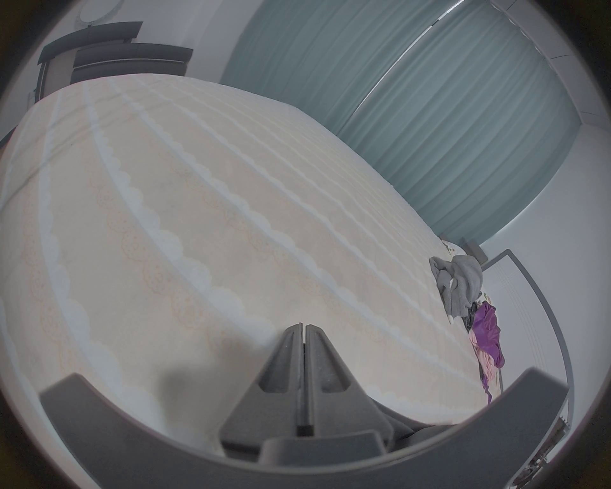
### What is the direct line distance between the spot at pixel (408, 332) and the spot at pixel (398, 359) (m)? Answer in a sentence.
I'd say 0.048 m.

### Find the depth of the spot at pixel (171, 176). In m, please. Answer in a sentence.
It's roughly 0.121 m from the lens.

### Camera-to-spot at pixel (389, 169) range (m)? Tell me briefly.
Estimated at 1.236 m.

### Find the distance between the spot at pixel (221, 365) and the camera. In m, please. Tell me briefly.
Looks like 0.073 m.

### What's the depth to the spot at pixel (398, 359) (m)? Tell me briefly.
Looks like 0.143 m.

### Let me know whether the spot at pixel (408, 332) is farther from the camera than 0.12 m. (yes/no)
yes

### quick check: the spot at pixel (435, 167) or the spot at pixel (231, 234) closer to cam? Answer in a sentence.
The spot at pixel (231, 234) is in front.

